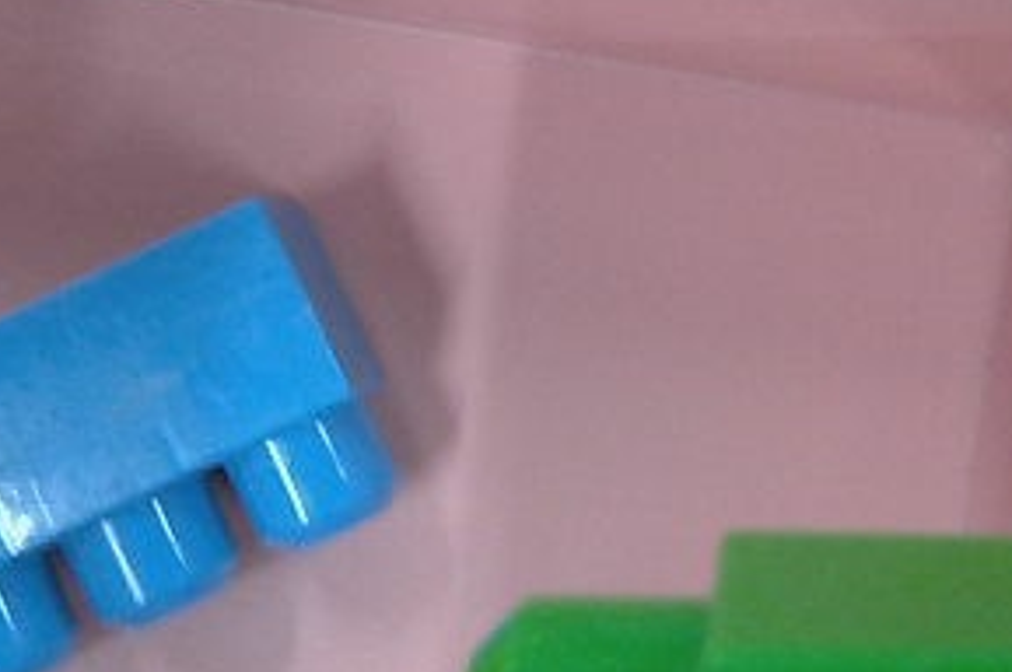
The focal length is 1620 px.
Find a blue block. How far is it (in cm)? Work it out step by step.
Position in the image: (61, 435)
Opposite edges: (21, 308), (167, 611)
Size in pixels = √((167 - 21)² + (611 - 308)²) = 336 px
Actual size ≈ 5.7 cm
Distance = focal length · actual size / size in pixels = 1620 · 5.7 / 336 = 27.5 cm
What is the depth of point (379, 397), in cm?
30.8
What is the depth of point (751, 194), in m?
0.307
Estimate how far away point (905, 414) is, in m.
0.307
